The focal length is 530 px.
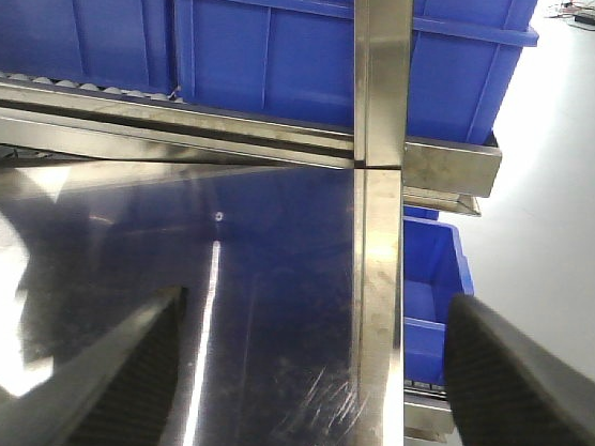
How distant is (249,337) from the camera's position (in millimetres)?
442

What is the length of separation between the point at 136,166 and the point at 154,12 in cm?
21.7

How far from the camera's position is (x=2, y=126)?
718mm

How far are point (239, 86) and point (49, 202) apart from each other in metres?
0.288

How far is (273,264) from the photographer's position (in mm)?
519

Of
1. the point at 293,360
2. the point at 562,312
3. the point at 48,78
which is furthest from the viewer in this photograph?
the point at 562,312

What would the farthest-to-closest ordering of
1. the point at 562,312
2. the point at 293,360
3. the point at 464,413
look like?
the point at 562,312 → the point at 293,360 → the point at 464,413

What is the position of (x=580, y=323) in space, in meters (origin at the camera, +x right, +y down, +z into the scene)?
(0.774, 0.275, 1.453)

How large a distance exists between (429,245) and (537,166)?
1.077 m

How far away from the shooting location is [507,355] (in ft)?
0.296

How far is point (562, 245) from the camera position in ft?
5.624

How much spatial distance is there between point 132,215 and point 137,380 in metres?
0.540

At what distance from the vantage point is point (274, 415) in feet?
1.249

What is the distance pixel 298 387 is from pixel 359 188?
290 mm

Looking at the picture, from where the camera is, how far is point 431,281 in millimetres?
1335

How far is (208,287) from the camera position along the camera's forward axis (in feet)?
1.632

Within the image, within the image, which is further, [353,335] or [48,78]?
[48,78]

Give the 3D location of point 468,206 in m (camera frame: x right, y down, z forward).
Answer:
(0.251, -0.024, 0.776)

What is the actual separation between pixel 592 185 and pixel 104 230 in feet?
6.345

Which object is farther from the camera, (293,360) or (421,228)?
(421,228)

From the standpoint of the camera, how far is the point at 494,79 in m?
0.678

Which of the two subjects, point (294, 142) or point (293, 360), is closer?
point (293, 360)

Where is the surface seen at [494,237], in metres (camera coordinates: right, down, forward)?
(0.662, 0.050, 1.769)
